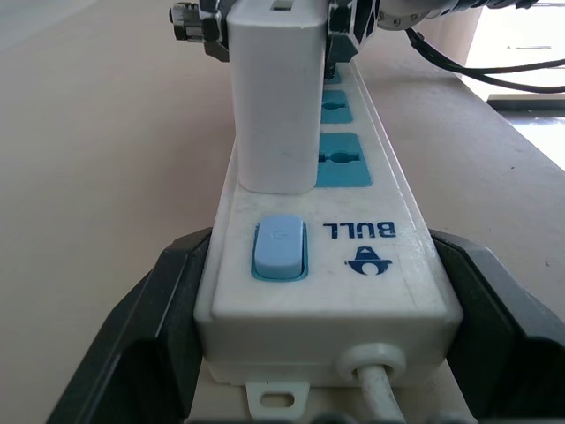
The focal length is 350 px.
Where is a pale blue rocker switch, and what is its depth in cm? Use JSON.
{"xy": [278, 249], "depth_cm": 8.2}
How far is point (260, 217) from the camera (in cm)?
9.5
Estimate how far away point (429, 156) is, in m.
0.183
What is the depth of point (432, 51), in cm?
26.2
